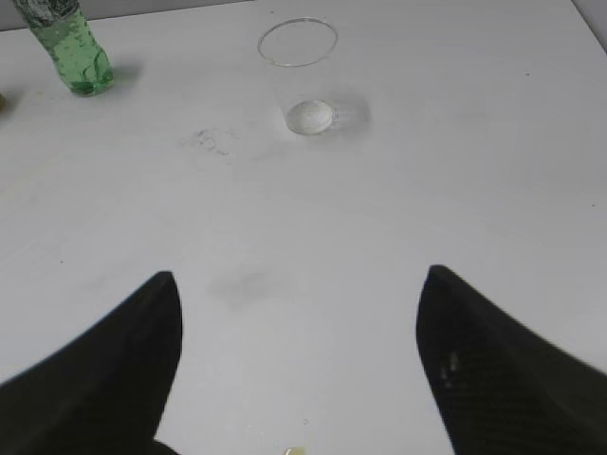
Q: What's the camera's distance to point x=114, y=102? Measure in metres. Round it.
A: Approximately 0.55 m.
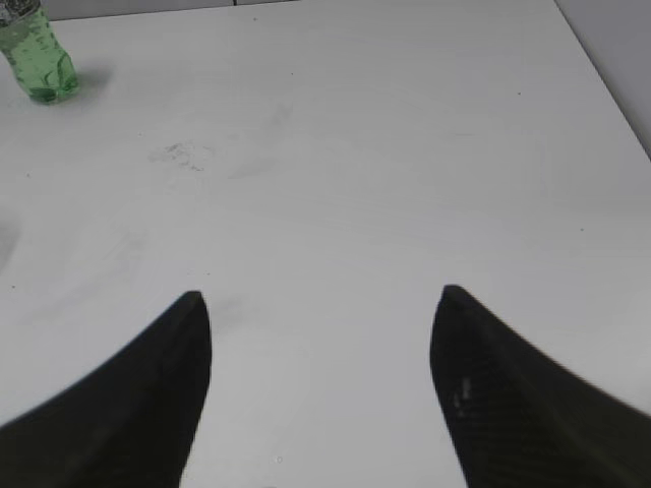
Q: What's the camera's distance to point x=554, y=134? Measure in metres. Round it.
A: Approximately 0.47 m.
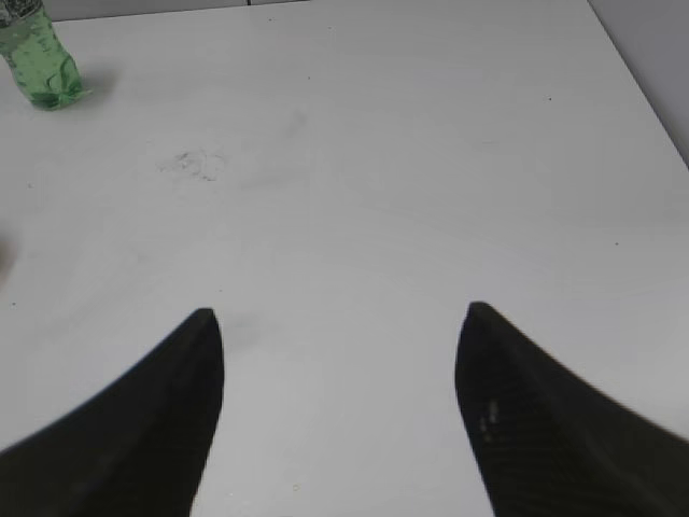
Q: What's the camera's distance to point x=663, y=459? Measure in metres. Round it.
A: Approximately 0.07 m.
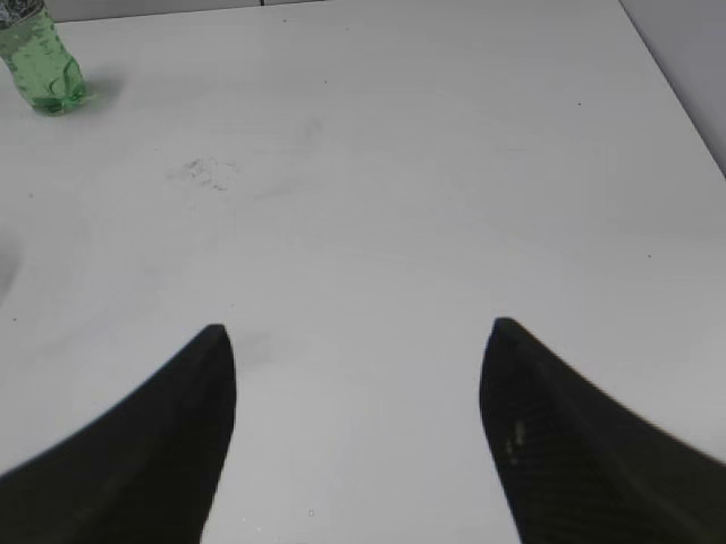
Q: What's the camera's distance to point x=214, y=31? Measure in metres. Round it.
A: Approximately 0.63 m.
